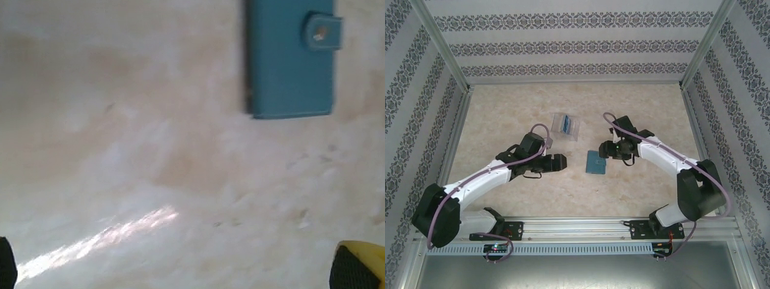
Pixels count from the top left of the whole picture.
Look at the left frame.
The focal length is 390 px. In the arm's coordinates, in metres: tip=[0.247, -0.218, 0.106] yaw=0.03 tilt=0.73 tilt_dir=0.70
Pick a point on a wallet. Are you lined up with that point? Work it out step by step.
Wallet: at (292, 39)
Spot straight below the gripper: (50, 188)
Offset right in the picture ≈ 0.138 m
Offset up in the picture ≈ 0.077 m
Picture right, in the arm's axes = (cos(yaw), sin(yaw)) = (cos(0.03), sin(0.03)) = (1.000, 0.030)
Picture up, in the arm's axes = (-sin(yaw), cos(yaw)) = (-0.030, 1.000)
Move = offset right · picture right + offset up · picture up = 0.138 · (1.000, 0.030) + 0.077 · (-0.030, 1.000) = (0.136, 0.081) m
Goal = tip + move = (0.247, -0.218) + (0.136, 0.081) = (0.383, -0.137) m
Length of the move = √(0.136² + 0.081²) = 0.158 m
Lined up (within 0.02 m)? 0.158 ≥ 0.02, so no
